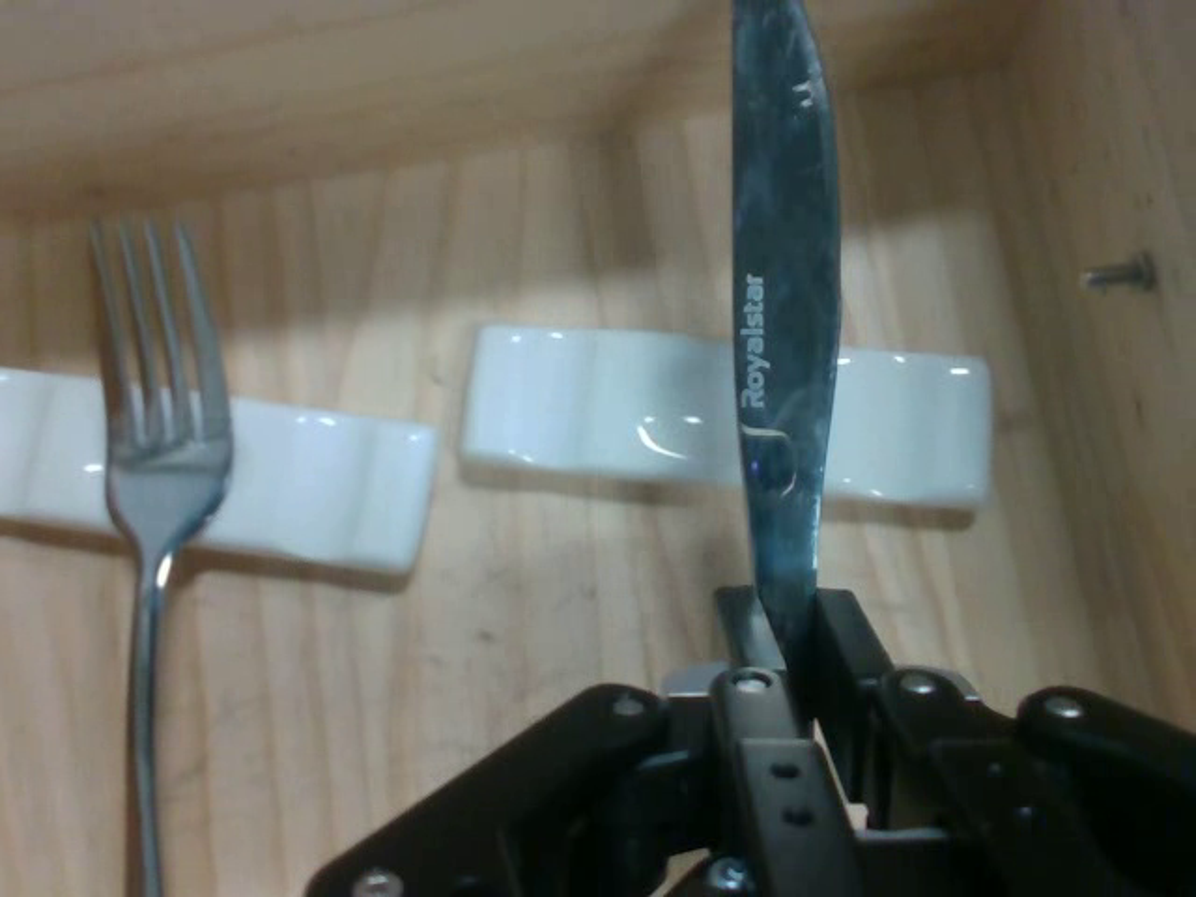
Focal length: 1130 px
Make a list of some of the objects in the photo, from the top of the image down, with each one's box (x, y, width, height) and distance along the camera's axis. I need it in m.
1. silver metal fork: [92, 222, 142, 675]; 0.236 m
2. metal screw: [1080, 252, 77, 40]; 0.206 m
3. white ceramic cutlery rest: [462, 325, 530, 185]; 0.235 m
4. white ceramic cutlery rest: [0, 368, 437, 208]; 0.237 m
5. metal screw: [733, 669, 39, 24]; 0.143 m
6. metal screw: [901, 673, 35, 22]; 0.138 m
7. metal screw: [613, 693, 32, 25]; 0.135 m
8. metal screw: [1045, 695, 39, 24]; 0.131 m

